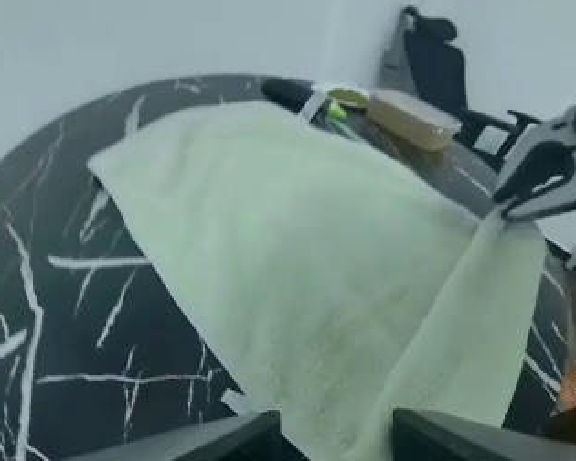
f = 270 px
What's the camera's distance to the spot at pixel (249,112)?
The depth of the spot at pixel (249,112) is 41.1 cm.

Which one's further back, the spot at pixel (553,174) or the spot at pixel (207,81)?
Of the spot at pixel (553,174) and the spot at pixel (207,81), the more distant from the viewpoint is the spot at pixel (207,81).

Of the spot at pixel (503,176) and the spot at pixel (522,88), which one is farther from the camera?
Checking the spot at pixel (522,88) against the spot at pixel (503,176), the farther from the camera turns out to be the spot at pixel (522,88).

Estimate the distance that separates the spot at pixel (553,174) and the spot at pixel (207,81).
The actual distance between the spot at pixel (553,174) and the spot at pixel (207,81) is close to 62.5 cm.

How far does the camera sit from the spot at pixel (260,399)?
From the look of it, the spot at pixel (260,399) is 13.4 cm from the camera.

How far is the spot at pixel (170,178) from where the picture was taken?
From the look of it, the spot at pixel (170,178) is 28.3 cm from the camera.

